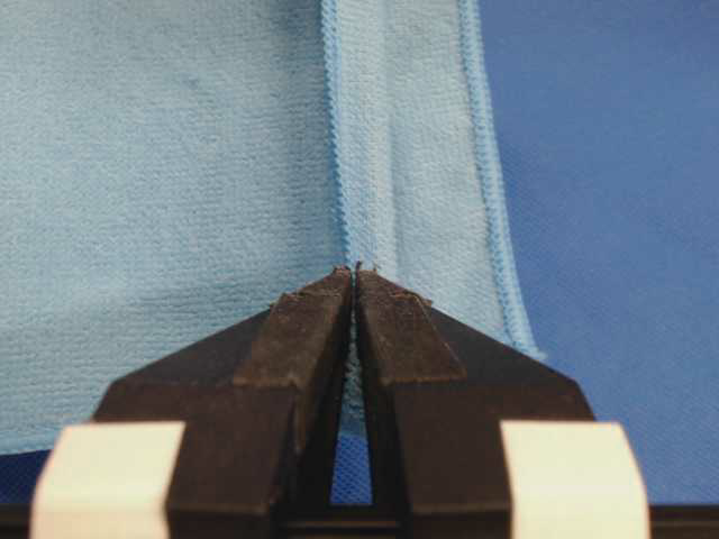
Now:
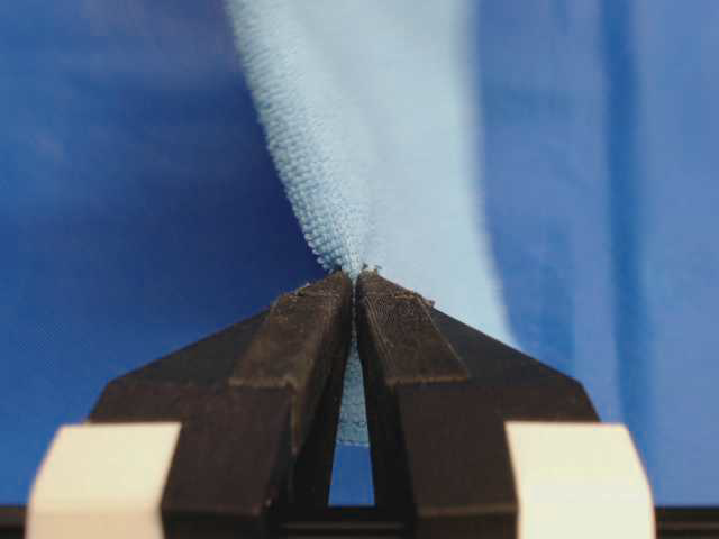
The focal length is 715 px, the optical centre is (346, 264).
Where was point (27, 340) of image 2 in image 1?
out of view
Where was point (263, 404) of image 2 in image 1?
on the gripper
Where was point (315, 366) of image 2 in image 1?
on the gripper
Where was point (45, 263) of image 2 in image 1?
out of view
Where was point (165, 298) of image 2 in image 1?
out of view
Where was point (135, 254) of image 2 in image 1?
out of view
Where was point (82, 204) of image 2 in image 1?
out of view
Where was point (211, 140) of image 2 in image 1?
out of view
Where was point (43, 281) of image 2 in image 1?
out of view
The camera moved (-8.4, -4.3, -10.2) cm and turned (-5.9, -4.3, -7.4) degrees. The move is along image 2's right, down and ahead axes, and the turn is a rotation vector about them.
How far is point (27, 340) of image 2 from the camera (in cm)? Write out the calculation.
In image 1: out of view, so can't triangulate
Depth ≈ 30.0 cm
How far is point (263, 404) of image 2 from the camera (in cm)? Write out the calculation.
In image 1: it moves with the camera, so can't triangulate
Depth ≈ 8.9 cm
